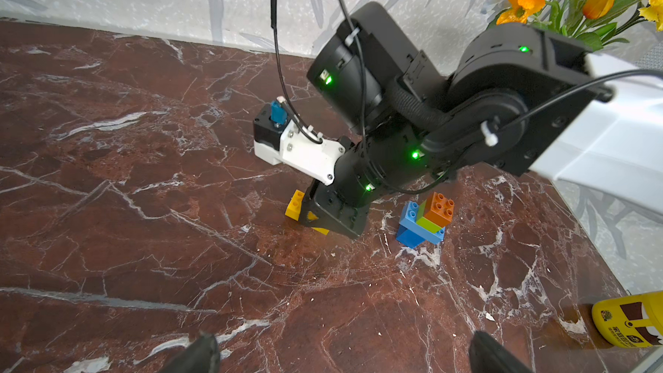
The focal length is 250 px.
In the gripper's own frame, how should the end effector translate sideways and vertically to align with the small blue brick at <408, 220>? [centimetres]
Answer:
The in-plane displacement from the gripper axis to the small blue brick at <408, 220> amounts to 9.3cm right and 9.7cm down.
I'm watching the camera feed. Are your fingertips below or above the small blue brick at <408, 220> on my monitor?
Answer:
In the image, the fingertips are below the small blue brick at <408, 220>.
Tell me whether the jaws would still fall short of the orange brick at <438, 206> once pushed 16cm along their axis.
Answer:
Yes.
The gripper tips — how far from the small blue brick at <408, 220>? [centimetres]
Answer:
The fingertips are 28.3cm from the small blue brick at <408, 220>.
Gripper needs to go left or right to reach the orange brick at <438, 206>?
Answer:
Should be right.
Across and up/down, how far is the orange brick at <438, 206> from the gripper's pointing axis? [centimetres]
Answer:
The in-plane displacement from the gripper axis to the orange brick at <438, 206> amounts to 12.6cm right and 6.7cm down.
